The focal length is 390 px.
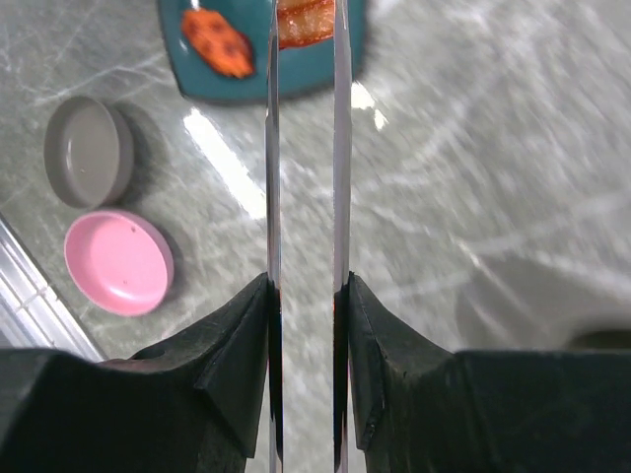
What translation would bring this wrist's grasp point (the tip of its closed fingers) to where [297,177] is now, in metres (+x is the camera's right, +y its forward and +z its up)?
(-0.019, 0.223, 0.073)

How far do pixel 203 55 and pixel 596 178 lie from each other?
359 mm

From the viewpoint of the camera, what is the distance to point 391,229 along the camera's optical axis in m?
0.364

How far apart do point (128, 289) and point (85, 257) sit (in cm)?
5.4

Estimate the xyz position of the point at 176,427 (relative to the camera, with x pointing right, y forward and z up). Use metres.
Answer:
(-0.022, 0.058, -0.029)

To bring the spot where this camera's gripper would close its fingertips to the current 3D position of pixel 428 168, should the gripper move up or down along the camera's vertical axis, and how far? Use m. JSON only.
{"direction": "up", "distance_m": 0.079}

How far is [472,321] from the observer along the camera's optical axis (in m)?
0.364

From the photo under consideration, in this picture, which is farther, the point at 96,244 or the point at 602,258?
the point at 96,244

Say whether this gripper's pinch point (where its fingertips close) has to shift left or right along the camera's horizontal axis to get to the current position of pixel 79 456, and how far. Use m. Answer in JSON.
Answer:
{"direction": "left", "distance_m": 0.019}

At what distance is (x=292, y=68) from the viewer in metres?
0.341

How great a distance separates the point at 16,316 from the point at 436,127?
1.671 feet

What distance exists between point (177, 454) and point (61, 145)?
1.450 feet

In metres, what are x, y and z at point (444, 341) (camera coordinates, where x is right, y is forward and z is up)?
(0.116, 0.371, -0.103)

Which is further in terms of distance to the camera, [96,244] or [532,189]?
[96,244]

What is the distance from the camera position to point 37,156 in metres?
0.416

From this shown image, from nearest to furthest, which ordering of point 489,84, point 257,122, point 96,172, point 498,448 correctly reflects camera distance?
point 498,448 < point 489,84 < point 257,122 < point 96,172

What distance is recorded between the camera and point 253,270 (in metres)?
0.392

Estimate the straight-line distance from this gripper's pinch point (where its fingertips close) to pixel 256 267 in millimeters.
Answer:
251

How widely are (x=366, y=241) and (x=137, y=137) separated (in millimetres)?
255

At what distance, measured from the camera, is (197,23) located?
1.106 feet

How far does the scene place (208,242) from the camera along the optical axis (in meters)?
0.397

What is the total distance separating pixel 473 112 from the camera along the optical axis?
0.338 m

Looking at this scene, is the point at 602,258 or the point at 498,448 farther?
the point at 602,258

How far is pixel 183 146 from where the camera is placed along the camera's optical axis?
1.268ft

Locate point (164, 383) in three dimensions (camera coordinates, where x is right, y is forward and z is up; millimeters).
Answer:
(-21, 50, -19)

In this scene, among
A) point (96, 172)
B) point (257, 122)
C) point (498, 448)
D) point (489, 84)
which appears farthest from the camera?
point (96, 172)

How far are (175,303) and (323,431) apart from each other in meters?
0.208
